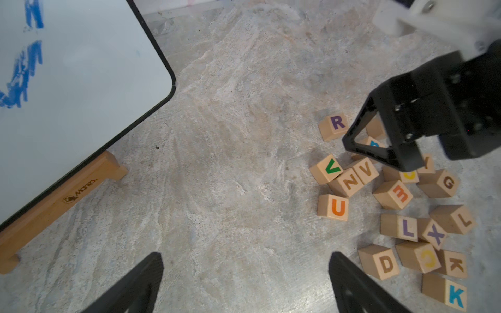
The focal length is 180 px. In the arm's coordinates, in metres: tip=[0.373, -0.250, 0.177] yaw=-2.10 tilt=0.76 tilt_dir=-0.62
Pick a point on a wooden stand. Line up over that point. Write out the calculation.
Wooden stand: at (103, 168)
Where the gripper would land: (236, 230)
Error right in the image ≈ -0.157 m
Error up in the image ≈ 0.068 m
Image right, in the arm's axes = (cos(yaw), sin(yaw)) = (cos(-2.10), sin(-2.10)) = (-0.505, -0.863)
Image up, in the arm's axes = (-sin(yaw), cos(yaw)) = (0.863, -0.505)
Move = error right × image right + error up × image up = -0.157 × (-0.505, -0.863) + 0.068 × (0.863, -0.505) = (0.138, 0.101) m
Goal = tip + move = (0.373, -0.250) + (0.138, 0.101) = (0.511, -0.149) m
Length of the move = √(0.138² + 0.101²) = 0.171 m
Lined up to begin with (within 0.02 m)? 0.171 ≥ 0.02, so no
